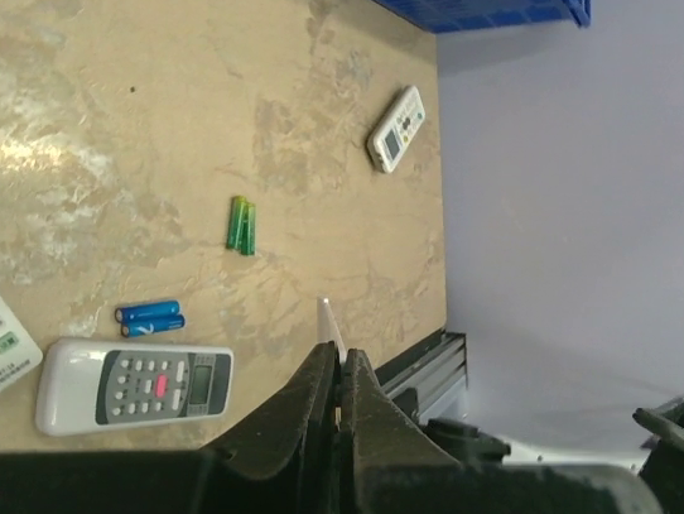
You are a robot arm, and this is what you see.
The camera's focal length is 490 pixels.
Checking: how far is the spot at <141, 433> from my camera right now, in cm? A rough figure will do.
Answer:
It's 34 cm away.
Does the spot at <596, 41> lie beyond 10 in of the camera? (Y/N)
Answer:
Y
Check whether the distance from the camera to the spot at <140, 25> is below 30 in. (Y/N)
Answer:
Y
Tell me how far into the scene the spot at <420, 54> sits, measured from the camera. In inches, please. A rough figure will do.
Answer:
It's roughly 27 in from the lens.
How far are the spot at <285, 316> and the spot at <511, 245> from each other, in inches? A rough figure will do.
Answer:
Just about 17 in.
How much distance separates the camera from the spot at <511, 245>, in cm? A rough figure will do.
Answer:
Approximately 74 cm.
